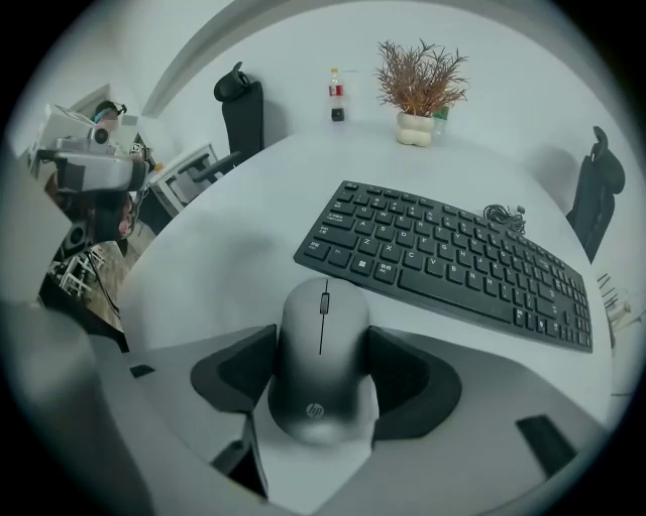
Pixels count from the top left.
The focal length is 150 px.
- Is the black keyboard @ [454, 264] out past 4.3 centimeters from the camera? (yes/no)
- yes
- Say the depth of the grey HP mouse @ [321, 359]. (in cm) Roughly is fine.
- ~8 centimeters
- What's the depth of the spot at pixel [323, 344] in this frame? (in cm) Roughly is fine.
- ~8 centimeters
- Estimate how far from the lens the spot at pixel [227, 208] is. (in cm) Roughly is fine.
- ~22 centimeters
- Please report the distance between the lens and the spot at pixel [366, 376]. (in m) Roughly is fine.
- ~0.08 meters
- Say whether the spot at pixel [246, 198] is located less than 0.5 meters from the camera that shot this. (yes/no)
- yes
